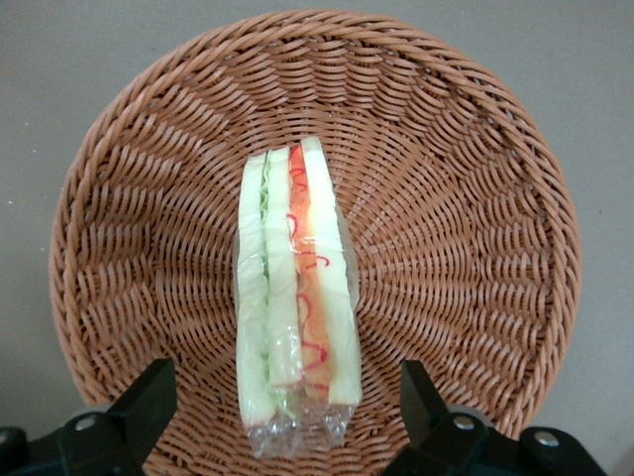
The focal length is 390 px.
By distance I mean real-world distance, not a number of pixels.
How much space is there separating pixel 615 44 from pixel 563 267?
16.6cm

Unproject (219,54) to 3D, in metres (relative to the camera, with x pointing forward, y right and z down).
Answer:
(0.196, -0.051, -0.097)

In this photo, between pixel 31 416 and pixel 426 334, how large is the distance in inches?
11.20

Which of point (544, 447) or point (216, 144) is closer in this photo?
point (544, 447)

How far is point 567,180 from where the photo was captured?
265mm

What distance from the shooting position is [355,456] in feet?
0.814

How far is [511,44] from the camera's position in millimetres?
253

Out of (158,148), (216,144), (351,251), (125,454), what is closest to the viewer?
(125,454)

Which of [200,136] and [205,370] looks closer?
[200,136]

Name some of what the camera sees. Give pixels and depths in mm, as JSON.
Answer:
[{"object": "basket", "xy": [466, 248], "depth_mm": 250}, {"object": "sandwich", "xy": [292, 297], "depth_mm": 155}]

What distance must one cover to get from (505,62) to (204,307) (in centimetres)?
25.8

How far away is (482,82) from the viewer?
7.88 inches

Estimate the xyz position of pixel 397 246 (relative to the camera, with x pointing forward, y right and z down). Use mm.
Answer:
(249, 51, 2)

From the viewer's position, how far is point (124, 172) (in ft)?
0.705

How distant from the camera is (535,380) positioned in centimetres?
21.4

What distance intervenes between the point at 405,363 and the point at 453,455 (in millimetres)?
51

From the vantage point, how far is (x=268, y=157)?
0.642 ft

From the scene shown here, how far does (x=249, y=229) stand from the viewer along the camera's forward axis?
173 mm
